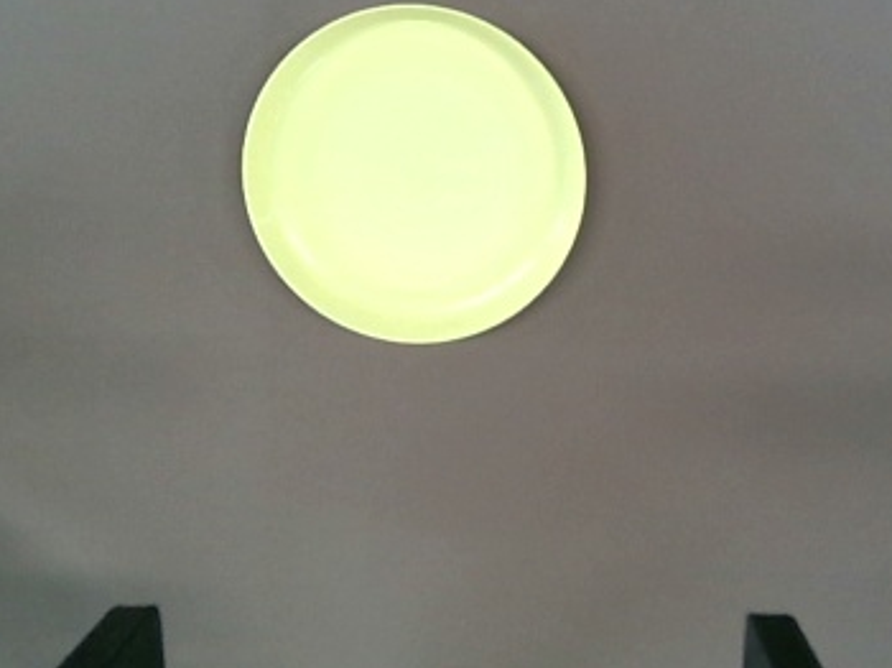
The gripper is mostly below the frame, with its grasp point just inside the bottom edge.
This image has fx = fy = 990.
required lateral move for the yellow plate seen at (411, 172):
left
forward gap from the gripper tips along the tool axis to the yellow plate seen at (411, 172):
39cm
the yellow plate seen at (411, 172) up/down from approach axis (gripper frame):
up by 7cm
